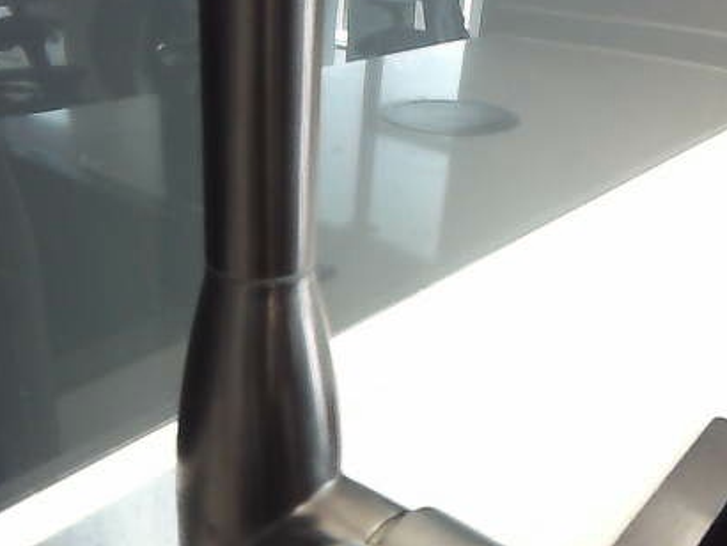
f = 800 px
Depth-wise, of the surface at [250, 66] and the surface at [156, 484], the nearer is the surface at [250, 66].
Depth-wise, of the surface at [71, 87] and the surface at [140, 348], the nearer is the surface at [71, 87].
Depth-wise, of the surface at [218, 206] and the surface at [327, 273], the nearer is the surface at [218, 206].
